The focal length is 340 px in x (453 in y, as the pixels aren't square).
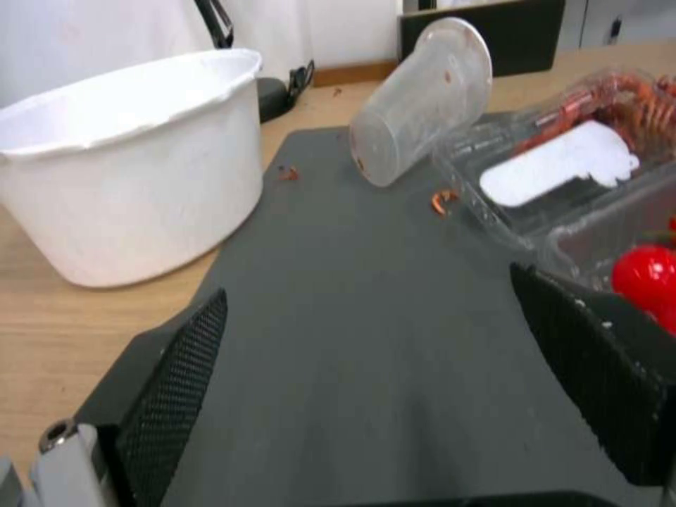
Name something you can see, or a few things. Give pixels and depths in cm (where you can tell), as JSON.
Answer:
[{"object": "white bowl", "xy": [134, 155], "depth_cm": 21.2}, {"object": "clear clamshell box", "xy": [564, 176]}, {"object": "clear plastic cup", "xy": [422, 98]}]

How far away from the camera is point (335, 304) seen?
220 mm

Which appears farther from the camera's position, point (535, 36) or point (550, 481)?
point (535, 36)

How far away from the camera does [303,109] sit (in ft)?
1.75

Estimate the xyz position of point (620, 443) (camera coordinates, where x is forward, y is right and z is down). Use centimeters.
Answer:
(7.7, 6.4, 3.1)

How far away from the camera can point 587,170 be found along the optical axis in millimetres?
249

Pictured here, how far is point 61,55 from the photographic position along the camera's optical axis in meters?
0.72

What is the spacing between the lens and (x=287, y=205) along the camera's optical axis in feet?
1.05

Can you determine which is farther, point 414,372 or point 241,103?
point 241,103

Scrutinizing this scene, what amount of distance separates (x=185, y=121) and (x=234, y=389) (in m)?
0.13

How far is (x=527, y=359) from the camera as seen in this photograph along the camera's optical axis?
17.4cm

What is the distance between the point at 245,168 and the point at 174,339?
0.21 metres

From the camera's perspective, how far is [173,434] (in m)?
0.08

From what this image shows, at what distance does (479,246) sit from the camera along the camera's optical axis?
240 mm

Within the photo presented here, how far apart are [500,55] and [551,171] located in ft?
1.08

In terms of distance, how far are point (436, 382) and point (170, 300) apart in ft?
0.61

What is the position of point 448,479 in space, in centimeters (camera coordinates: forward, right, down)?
(14.0, 4.5, 6.8)
